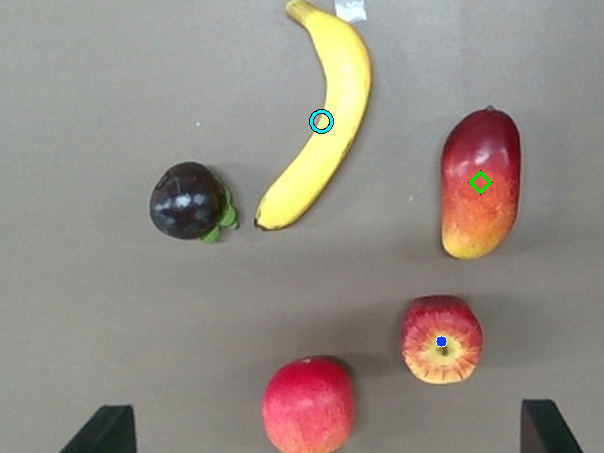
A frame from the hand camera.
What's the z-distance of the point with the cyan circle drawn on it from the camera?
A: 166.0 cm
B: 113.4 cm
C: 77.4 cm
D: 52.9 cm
D
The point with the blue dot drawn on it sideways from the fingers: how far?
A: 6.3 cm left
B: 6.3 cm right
B
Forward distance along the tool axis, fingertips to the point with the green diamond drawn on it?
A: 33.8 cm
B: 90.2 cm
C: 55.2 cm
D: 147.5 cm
A
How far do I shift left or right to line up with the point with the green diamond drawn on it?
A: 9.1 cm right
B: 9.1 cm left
A
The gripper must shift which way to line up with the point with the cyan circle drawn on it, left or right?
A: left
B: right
A
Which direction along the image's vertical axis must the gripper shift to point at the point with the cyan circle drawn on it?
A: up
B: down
A
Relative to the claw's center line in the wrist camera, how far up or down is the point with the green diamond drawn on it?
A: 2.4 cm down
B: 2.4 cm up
B
